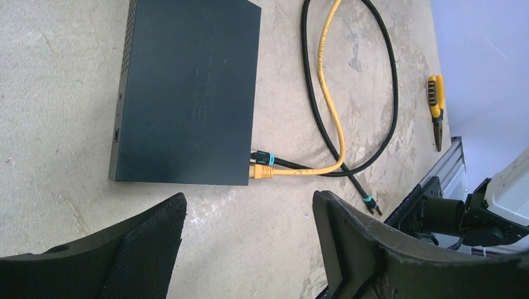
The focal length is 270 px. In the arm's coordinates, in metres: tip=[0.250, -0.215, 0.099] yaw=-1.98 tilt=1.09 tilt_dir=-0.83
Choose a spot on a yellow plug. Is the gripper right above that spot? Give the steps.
Yellow plug: at (261, 171)
Where the gripper would land: (189, 190)
Offset right in the picture ~ 0.059 m
Offset up in the picture ~ 0.017 m
Picture right, in the arm's axes = (cos(yaw), sin(yaw)) = (cos(-1.98), sin(-1.98)) = (-0.398, -0.917)
Picture up, in the arm's axes = (-sin(yaw), cos(yaw)) = (0.917, -0.398)
Move = offset right * picture right + offset up * picture up = 0.059 * (-0.398, -0.917) + 0.017 * (0.917, -0.398) = (-0.008, -0.061) m
Goal = tip + move = (0.250, -0.215) + (-0.008, -0.061) = (0.242, -0.276) m
Distance to move = sqrt((-0.008)**2 + (-0.061)**2) = 0.062 m
Lined up (within 0.02 m)? 0.062 >= 0.02, so no
